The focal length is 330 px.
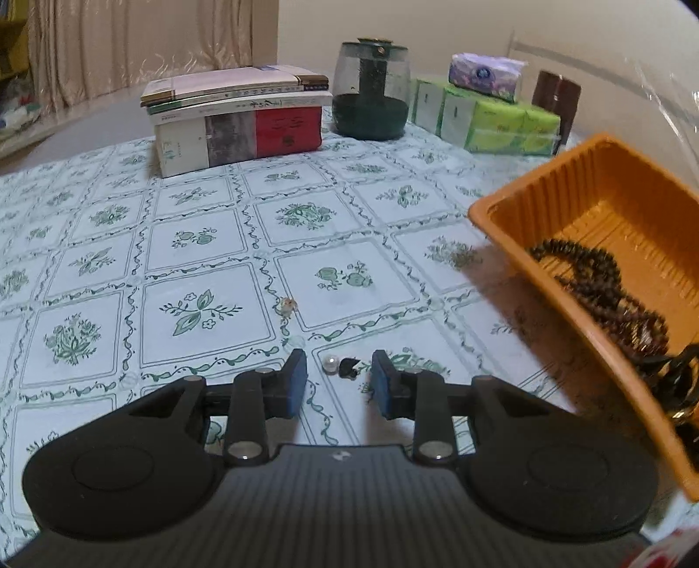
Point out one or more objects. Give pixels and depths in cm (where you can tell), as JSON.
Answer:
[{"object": "tiny clear-and-amber ornament", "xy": [288, 305]}, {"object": "bench", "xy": [219, 262], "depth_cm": 22.4}, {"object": "small white pearl bead", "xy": [331, 364], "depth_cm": 16.3}]

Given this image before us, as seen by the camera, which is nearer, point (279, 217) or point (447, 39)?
point (279, 217)

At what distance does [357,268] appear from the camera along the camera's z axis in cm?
23.0

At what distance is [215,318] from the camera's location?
0.185m

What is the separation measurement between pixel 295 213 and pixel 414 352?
163mm

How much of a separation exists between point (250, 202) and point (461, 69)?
476 millimetres

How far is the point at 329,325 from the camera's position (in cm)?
18.9

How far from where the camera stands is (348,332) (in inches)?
7.34

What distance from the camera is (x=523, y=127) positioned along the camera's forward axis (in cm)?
45.9

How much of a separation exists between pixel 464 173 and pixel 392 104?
0.531 ft

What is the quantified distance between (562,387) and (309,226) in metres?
0.222

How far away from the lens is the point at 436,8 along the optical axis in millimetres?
1029

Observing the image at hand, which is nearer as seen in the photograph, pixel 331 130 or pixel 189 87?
pixel 189 87

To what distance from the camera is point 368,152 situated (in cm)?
40.7

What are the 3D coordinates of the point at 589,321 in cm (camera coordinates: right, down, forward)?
(13.9, 2.4, 14.3)

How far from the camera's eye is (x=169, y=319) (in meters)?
0.180

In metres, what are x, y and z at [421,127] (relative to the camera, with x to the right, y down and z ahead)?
(0.148, -0.278, 0.546)

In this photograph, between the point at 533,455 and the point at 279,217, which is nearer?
the point at 533,455
